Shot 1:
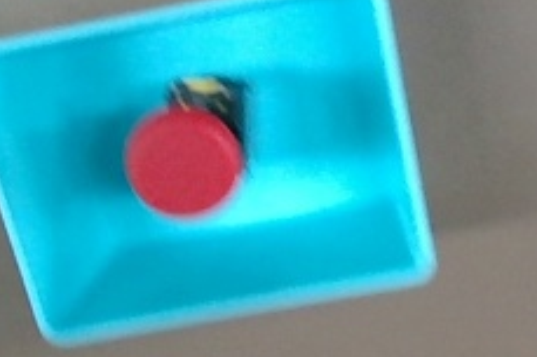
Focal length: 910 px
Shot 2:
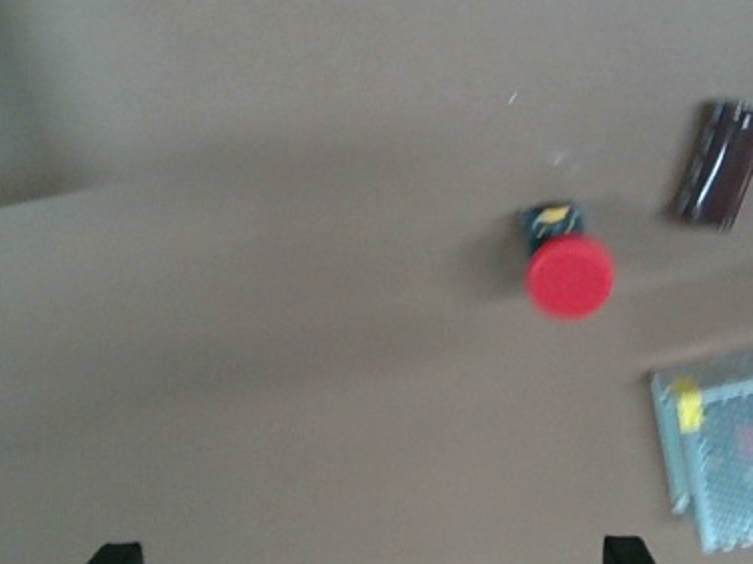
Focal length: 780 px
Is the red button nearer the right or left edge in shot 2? right
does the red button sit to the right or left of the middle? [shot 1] left
